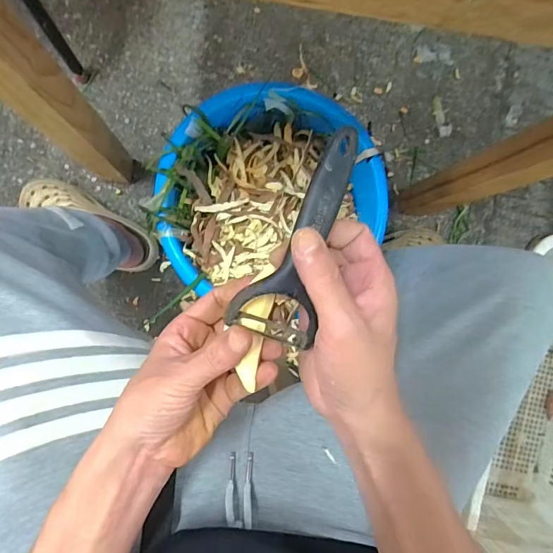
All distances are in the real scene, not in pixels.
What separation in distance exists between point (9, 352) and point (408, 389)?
0.38 meters

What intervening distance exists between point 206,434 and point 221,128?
1.602 feet

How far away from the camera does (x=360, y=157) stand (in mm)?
644

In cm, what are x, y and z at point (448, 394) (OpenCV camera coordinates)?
(16.8, 11.6, 40.9)

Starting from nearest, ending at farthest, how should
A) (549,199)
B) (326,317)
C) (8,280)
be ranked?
(326,317), (8,280), (549,199)

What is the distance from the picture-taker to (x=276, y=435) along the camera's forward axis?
1.326 feet

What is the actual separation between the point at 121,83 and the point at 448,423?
2.956 feet

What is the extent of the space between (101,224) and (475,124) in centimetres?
86.6

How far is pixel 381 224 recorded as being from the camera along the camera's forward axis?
2.081ft

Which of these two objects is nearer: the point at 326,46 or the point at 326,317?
the point at 326,317

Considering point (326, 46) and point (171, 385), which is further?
point (326, 46)

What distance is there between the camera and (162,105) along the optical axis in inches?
35.82

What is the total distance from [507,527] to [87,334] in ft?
3.18

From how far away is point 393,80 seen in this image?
3.175 feet

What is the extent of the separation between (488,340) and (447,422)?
3.62 inches

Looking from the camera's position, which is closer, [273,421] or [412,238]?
[273,421]

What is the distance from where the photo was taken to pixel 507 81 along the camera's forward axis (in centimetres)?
100.6

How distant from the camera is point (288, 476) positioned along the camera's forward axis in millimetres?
390

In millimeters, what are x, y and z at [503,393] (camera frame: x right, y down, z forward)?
(226, 117, 415)

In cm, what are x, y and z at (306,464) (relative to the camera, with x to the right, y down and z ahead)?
(2.8, 17.8, 39.6)

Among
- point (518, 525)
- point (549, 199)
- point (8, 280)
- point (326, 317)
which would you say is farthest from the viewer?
point (549, 199)

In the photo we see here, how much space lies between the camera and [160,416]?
275 millimetres

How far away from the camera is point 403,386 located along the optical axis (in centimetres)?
43.4
